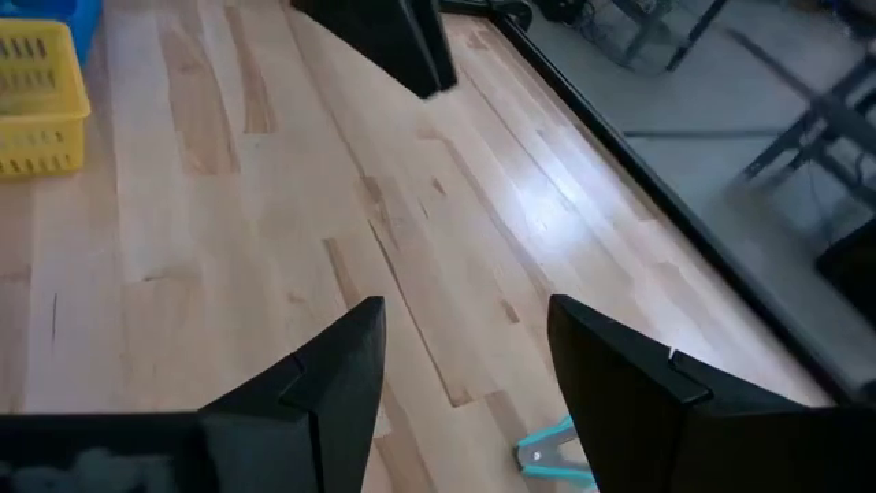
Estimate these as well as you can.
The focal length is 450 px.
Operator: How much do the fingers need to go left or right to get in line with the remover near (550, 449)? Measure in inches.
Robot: 2.5 right
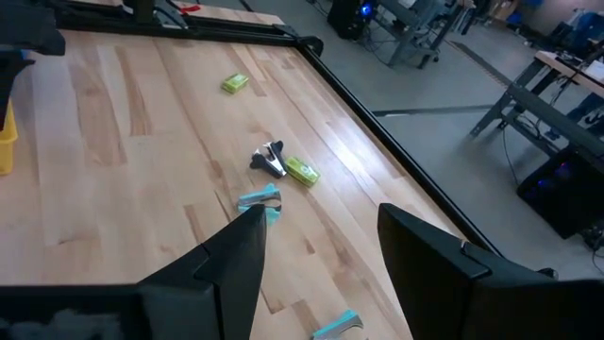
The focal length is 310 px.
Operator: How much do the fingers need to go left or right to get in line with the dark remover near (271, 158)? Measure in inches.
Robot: 2.1 left
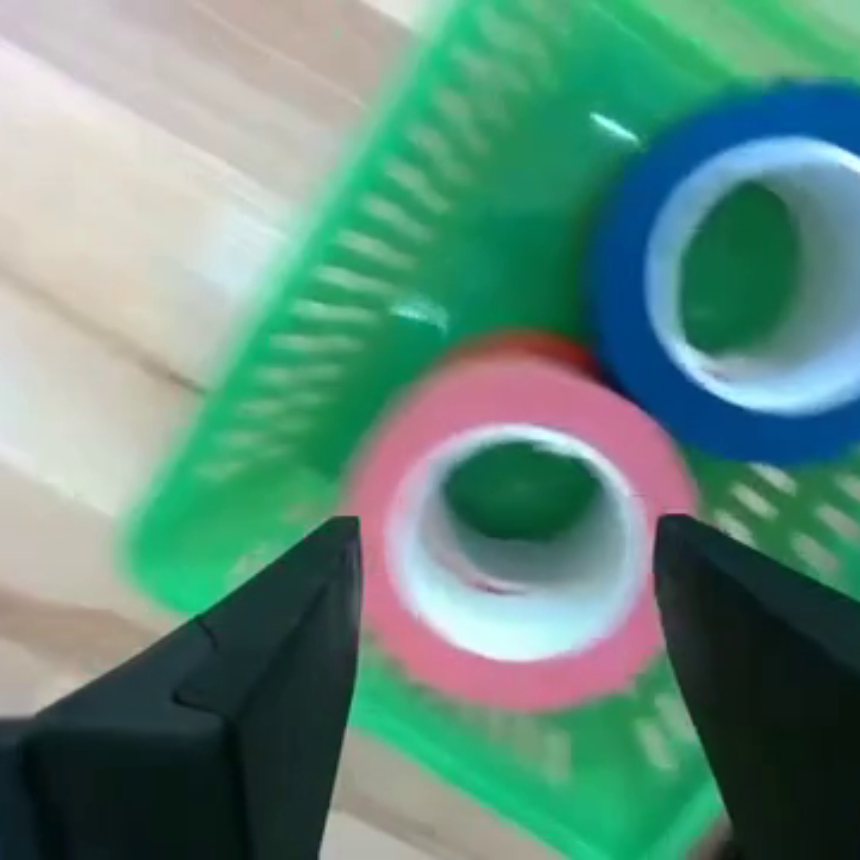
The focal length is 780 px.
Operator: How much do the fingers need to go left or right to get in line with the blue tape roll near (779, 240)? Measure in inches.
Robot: 2.4 right
